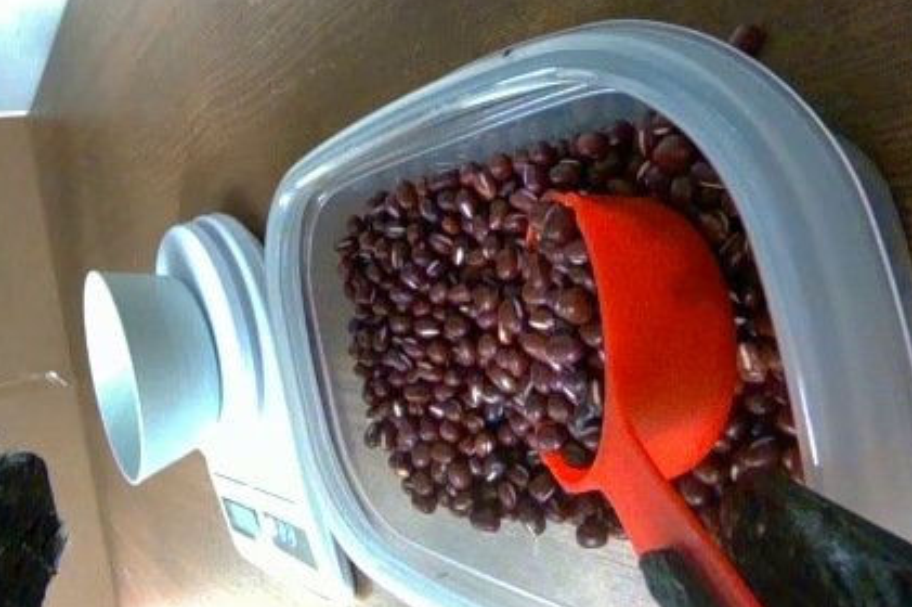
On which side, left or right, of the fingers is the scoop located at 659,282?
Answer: right
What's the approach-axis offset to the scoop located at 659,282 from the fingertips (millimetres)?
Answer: 36
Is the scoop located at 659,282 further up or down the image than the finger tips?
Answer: up
